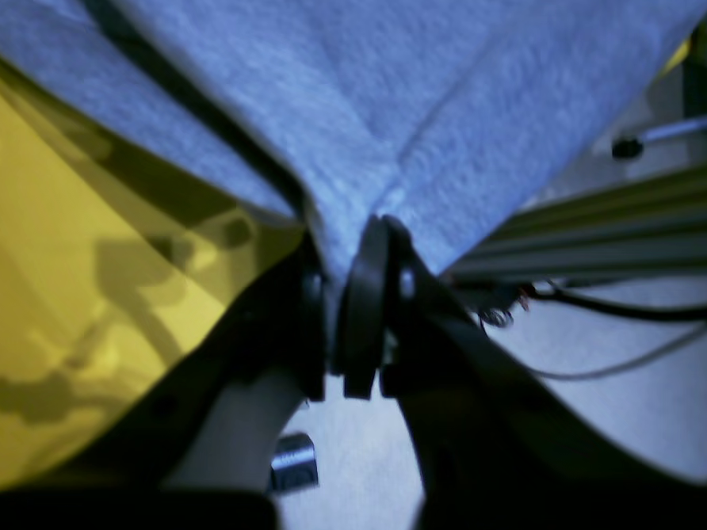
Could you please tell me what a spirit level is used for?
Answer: A spirit level is used to check whether a surface is perfectly horizontal or vertical.
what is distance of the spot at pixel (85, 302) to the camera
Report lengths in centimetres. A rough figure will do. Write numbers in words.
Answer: Twenty centimetres
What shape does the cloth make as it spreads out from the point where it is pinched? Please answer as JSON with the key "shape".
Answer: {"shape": "fan"}
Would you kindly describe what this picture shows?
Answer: A dark gripper is pinching a piece of blue-grey fabric above a yellow surface and a pale floor, with some cables visible on the right.
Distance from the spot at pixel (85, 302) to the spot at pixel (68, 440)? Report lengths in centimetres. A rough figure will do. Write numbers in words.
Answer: Seven centimetres
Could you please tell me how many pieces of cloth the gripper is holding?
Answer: One piece
